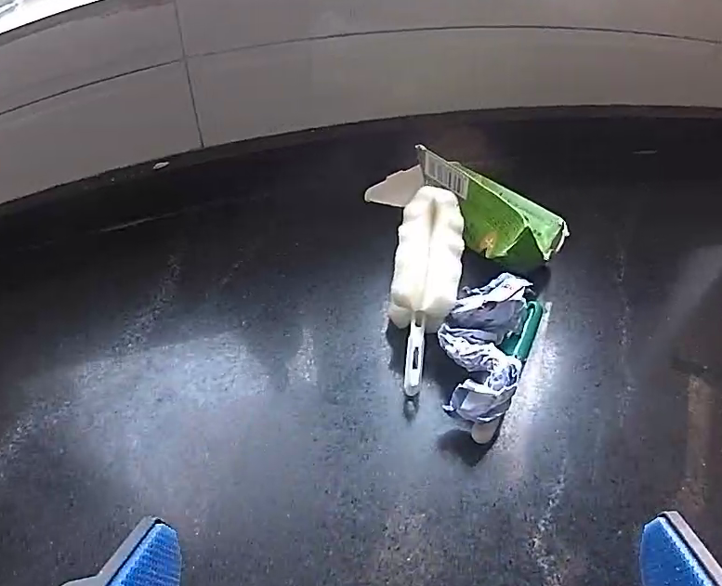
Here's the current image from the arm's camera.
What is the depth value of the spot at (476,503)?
0.263 m

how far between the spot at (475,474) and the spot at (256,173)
0.261 m

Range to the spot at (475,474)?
0.274 m

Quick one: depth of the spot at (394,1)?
0.350 m

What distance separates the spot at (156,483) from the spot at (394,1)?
0.329 m

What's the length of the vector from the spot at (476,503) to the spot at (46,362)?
0.276 m

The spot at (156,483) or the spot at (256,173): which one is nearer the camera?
the spot at (156,483)

